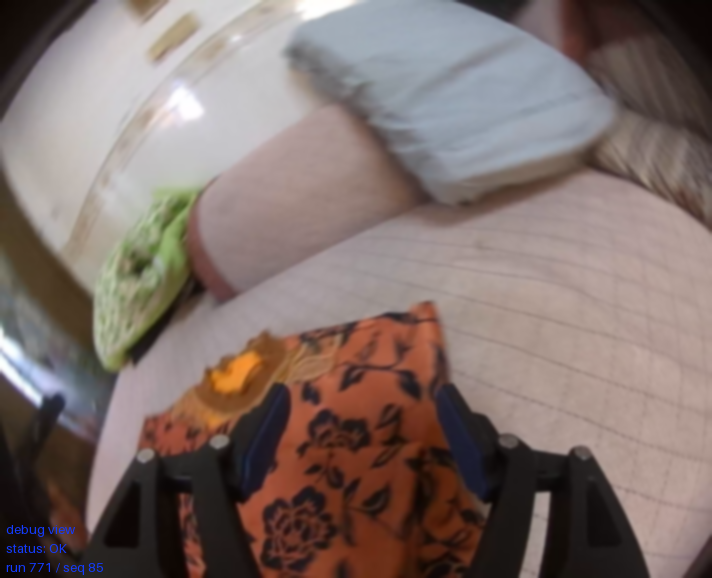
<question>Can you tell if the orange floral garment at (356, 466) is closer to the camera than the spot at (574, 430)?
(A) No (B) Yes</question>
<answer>(A) No</answer>
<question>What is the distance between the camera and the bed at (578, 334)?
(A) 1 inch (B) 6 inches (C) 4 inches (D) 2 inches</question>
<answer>(B) 6 inches</answer>
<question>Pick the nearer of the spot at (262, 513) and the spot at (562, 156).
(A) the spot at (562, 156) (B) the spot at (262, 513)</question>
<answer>(B) the spot at (262, 513)</answer>
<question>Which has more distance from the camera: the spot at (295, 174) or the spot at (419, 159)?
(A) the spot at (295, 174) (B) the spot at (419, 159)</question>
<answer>(A) the spot at (295, 174)</answer>
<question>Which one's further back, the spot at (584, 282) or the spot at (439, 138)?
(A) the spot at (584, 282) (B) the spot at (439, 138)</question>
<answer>(B) the spot at (439, 138)</answer>
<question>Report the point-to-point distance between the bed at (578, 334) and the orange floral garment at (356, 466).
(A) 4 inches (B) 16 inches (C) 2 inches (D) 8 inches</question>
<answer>(D) 8 inches</answer>
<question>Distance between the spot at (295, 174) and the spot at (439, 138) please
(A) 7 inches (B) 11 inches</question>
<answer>(B) 11 inches</answer>
